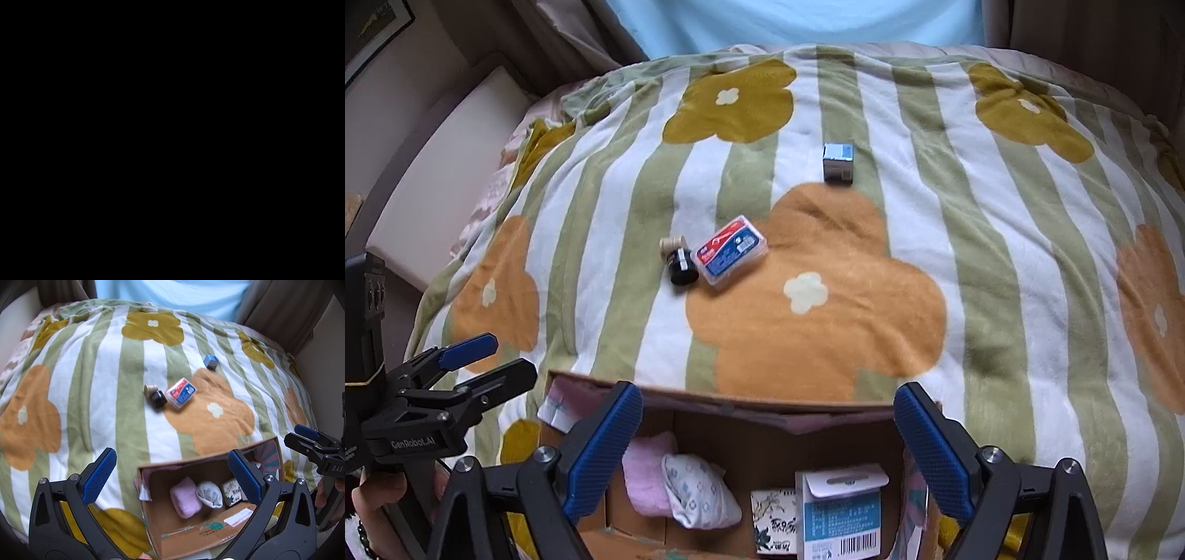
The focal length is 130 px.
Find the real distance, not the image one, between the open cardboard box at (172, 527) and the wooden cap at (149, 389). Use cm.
From the open cardboard box at (172, 527) to the wooden cap at (149, 389) it is 32.7 cm.
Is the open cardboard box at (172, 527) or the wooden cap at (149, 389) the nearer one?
Of the open cardboard box at (172, 527) and the wooden cap at (149, 389), the one in front from the camera's view is the open cardboard box.
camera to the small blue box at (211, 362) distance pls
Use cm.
Relative to the camera, the small blue box at (211, 362) sits at a depth of 40.3 cm.
